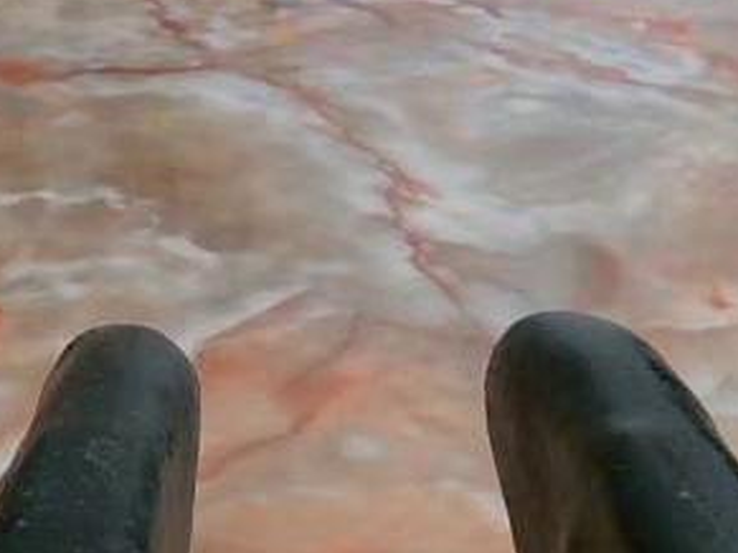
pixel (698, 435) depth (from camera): 0.084 m.
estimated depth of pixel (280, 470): 0.275 m.
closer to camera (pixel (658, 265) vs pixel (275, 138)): Pixel (658, 265).
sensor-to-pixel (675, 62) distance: 0.659 m.
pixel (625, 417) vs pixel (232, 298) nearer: Pixel (625, 417).
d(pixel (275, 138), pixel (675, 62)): 0.292 m.
